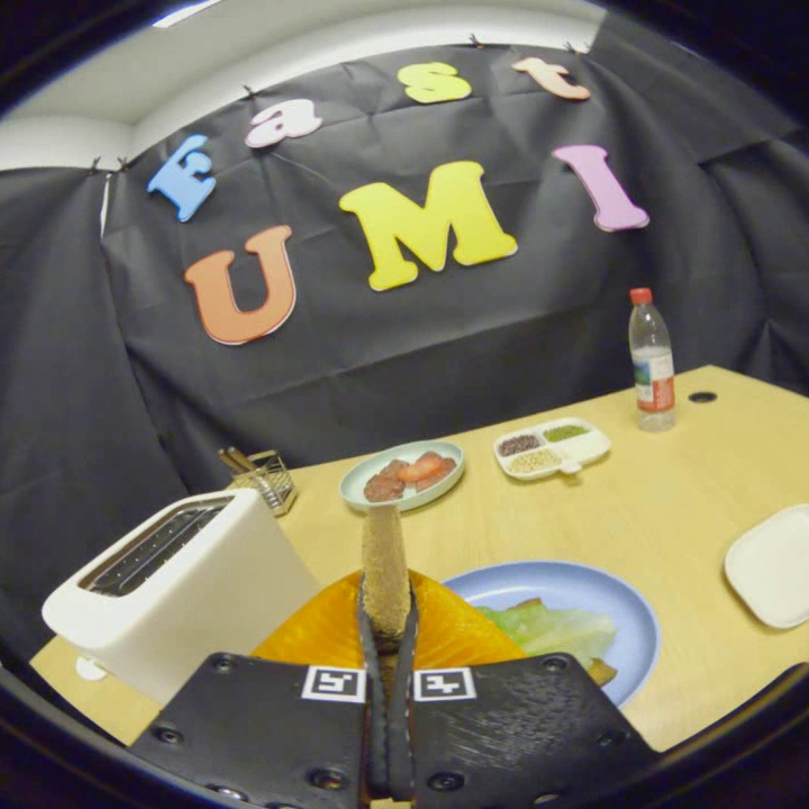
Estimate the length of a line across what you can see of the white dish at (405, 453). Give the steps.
Physical span ≈ 20.1 cm
Opposite edges: (342, 498), (463, 458)
Span in the image = √((463 - 342)² + (498 - 458)²) = 127 px
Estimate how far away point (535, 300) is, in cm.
75.4
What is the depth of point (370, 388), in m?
0.853
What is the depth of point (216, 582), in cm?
17.1
